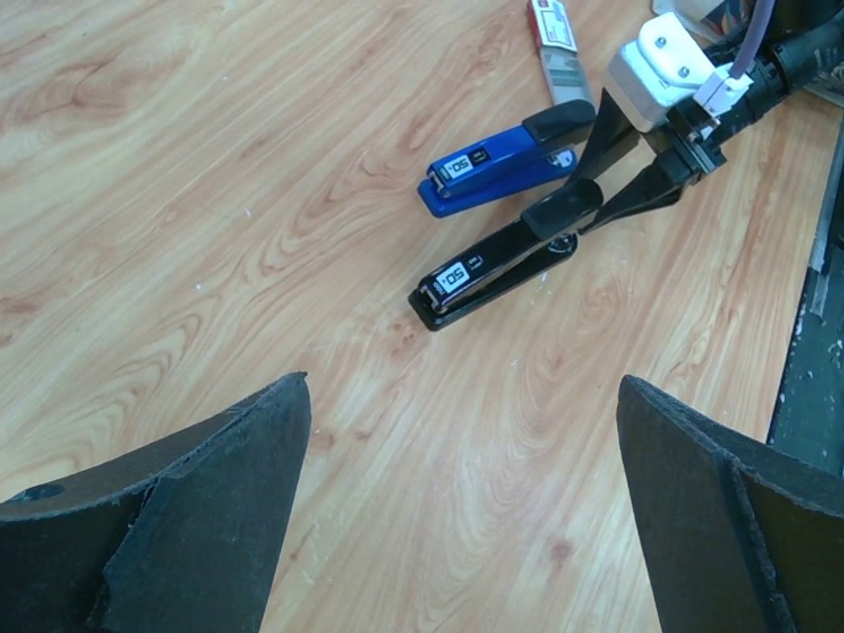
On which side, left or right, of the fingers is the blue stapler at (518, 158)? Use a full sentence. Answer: Horizontally, the blue stapler at (518, 158) is offset from the gripper to the right.
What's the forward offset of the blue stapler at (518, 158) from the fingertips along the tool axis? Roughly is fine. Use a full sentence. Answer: Along the tool axis, the blue stapler at (518, 158) sits beyond the tool tip by 11 in.
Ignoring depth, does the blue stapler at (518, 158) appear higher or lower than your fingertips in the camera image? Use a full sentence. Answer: The blue stapler at (518, 158) is higher in the camera image.
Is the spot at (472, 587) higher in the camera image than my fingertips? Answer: No.
